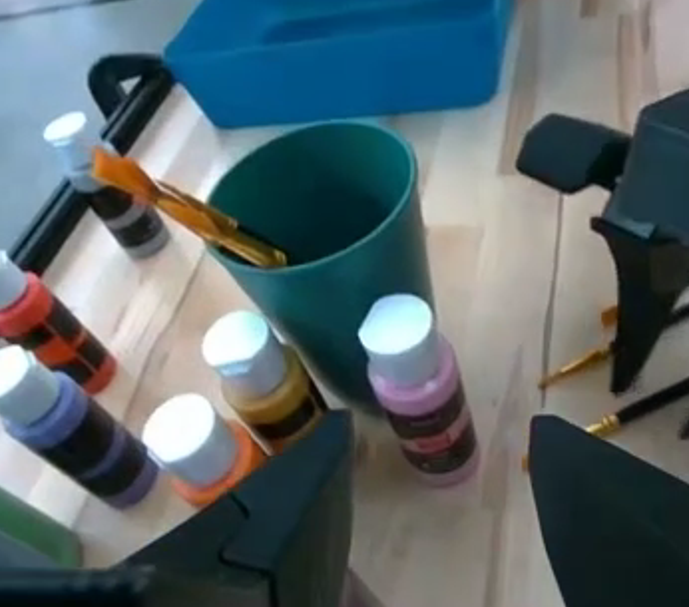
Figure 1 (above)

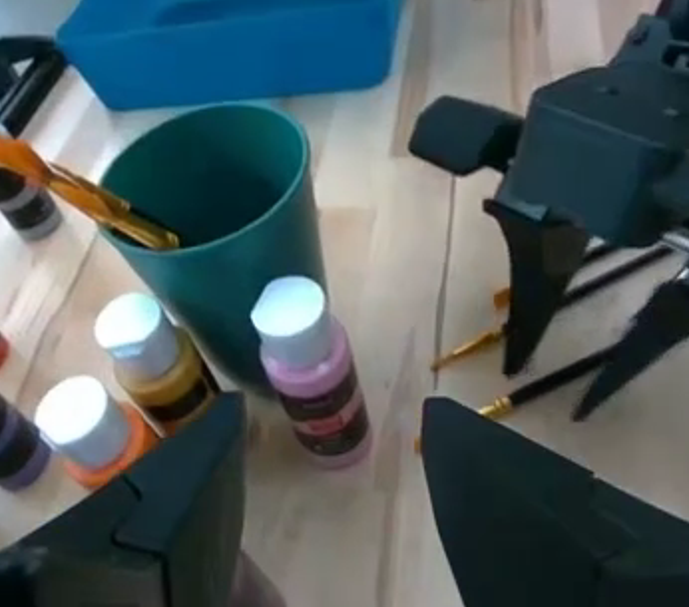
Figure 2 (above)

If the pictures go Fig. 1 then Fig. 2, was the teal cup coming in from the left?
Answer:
no
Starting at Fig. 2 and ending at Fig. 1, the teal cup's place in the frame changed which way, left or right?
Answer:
right
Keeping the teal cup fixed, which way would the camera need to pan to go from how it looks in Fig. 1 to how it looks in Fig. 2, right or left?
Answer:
right
